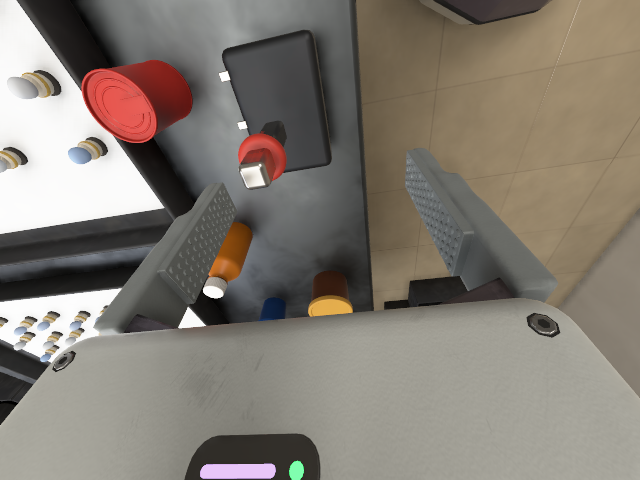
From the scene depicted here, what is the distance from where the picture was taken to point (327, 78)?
0.908 ft

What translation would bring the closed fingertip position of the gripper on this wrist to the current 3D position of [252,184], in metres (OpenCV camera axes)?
(-0.040, -0.002, 0.011)

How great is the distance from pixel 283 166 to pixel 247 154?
0.026 metres

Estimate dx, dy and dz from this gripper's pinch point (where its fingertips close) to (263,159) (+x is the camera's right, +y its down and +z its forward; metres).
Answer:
(-0.032, -0.017, 0.008)

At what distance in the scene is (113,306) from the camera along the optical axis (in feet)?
0.261

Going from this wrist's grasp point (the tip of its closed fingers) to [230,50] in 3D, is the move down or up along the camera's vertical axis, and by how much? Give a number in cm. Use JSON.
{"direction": "up", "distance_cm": 14.3}

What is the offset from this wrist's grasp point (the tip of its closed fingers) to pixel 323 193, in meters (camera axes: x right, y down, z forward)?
(0.009, -0.039, 0.233)

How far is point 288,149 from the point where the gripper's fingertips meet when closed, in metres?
0.160

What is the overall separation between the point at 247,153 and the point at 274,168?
0.065 feet

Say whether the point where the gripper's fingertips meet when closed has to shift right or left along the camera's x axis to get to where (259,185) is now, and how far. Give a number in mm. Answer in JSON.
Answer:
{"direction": "left", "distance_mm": 35}

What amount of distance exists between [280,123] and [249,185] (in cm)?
8.7

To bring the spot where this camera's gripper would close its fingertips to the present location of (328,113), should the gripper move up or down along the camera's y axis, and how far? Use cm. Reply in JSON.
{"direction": "up", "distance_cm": 12.5}

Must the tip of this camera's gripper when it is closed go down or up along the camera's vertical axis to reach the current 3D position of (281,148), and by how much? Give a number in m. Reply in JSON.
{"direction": "up", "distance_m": 0.030}

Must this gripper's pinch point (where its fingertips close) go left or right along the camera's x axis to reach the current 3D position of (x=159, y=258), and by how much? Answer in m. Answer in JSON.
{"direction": "left", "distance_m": 0.060}

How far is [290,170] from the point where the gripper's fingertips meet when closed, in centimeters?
16.9

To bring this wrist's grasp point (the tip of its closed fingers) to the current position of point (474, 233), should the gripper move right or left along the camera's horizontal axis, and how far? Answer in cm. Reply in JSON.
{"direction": "right", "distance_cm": 5.2}

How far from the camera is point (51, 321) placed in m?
0.576

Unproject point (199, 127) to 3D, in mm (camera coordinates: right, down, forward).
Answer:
(-157, -146, 313)

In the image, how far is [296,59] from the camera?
0.225 m

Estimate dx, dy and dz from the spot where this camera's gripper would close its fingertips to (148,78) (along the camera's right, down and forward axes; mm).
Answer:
(-160, -121, 87)
